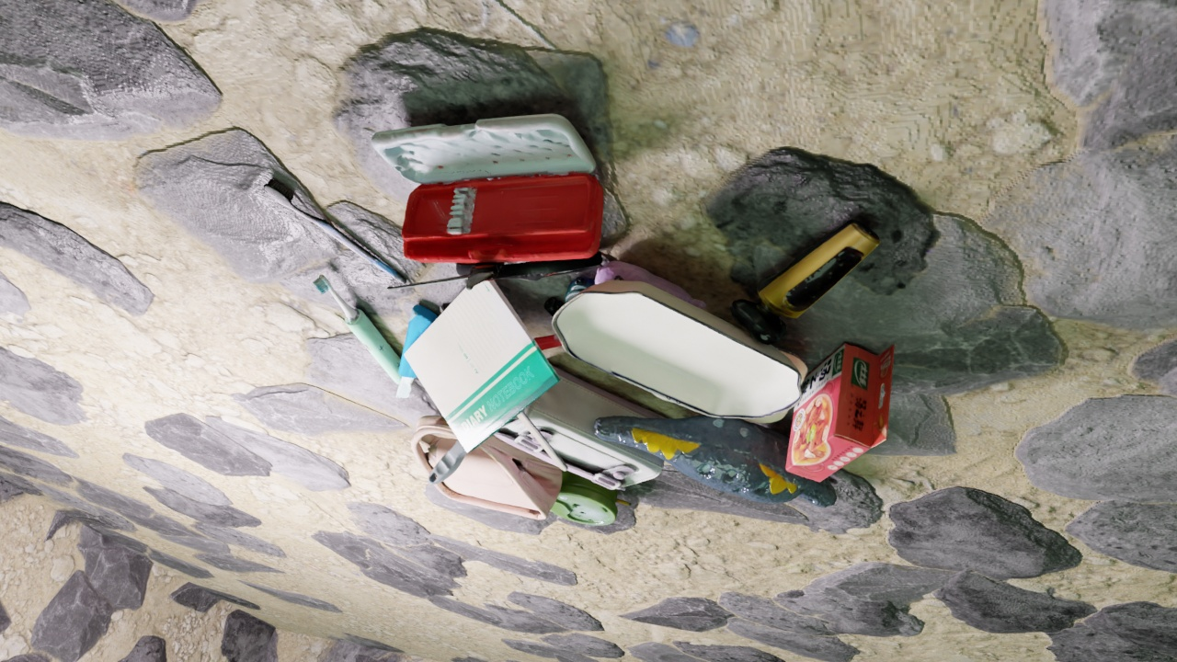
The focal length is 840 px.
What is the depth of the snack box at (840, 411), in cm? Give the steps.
Edge pixels: (840, 346), (840, 469)
True size across the view ≈ 12.8 cm
Apparent size = 469 - 346 = 123 px
Distance from the camera = focal length · true size / apparent size = 840 · 12.8 / 123 = 87.4 cm
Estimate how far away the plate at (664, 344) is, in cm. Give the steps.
Edge pixels: (567, 299), (792, 406)
True size across the view ≈ 25.3 cm
Apparent size = √((792 - 567)² + (406 - 299)²) = 249 px
Distance from the camera = focal length · true size / apparent size = 840 · 25.3 / 249 = 85.3 cm
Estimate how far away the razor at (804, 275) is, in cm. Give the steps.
Edge pixels: (746, 330), (858, 224)
True size across the view ≈ 14.1 cm
Apparent size = √((858 - 746)² + (330 - 224)²) = 154 px
Distance from the camera = focal length · true size / apparent size = 840 · 14.1 / 154 = 76.9 cm
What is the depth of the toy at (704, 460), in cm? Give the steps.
Edge pixels: (595, 421), (836, 496)
True size across the view ≈ 30.9 cm
Apparent size = √((836 - 595)² + (496 - 421)²) = 252 px
Distance from the camera = focal length · true size / apparent size = 840 · 30.9 / 252 = 103.0 cm
